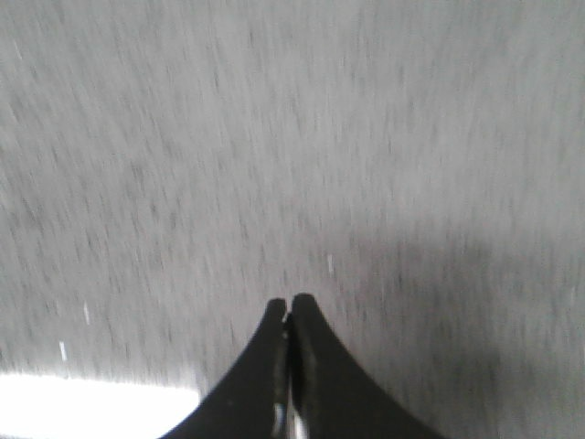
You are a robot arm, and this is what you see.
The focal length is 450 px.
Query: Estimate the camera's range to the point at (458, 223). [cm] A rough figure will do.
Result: 26 cm.
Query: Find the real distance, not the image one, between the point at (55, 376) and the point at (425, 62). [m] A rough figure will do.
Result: 0.28 m.
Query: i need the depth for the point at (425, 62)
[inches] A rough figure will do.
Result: 11 in.
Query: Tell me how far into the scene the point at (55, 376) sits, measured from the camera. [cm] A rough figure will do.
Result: 24 cm.
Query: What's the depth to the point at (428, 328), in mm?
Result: 244 mm.
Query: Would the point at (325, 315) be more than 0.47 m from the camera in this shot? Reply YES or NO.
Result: NO.
